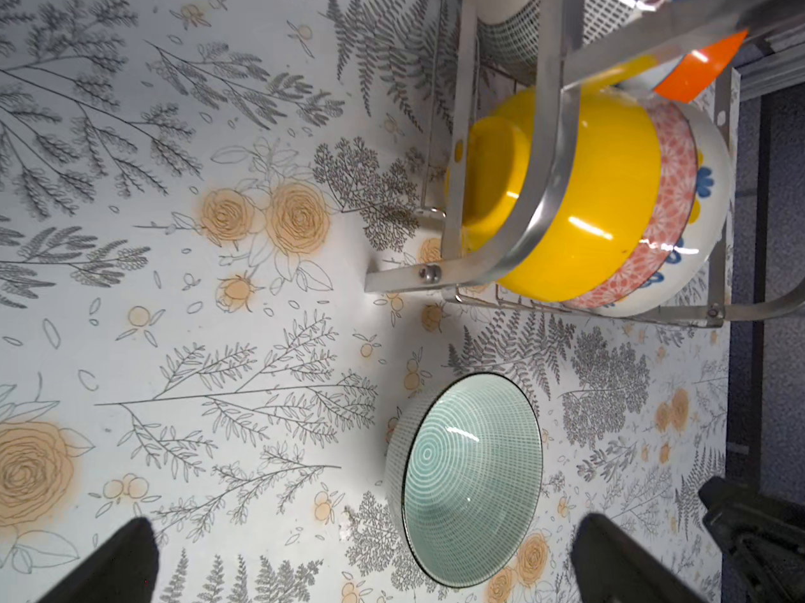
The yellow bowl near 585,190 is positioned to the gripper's right.
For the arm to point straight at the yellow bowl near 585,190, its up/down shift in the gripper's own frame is 3.9 centimetres up.
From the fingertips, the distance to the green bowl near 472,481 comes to 24.3 centimetres.
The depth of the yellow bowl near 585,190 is 19.0 centimetres.
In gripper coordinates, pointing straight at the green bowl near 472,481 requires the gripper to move down.
